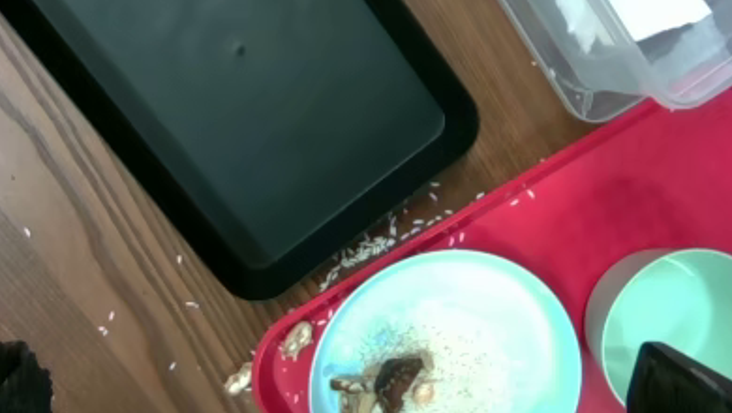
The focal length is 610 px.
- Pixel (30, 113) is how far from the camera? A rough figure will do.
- It's about 38 centimeters away.
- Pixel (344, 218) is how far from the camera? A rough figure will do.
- It's about 41 centimeters away.
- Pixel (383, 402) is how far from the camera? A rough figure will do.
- It's about 43 centimeters away.
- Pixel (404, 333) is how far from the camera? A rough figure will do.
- It's about 43 centimeters away.
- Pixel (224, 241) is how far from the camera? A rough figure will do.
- It's about 41 centimeters away.
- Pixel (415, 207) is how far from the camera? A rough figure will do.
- It's about 42 centimeters away.
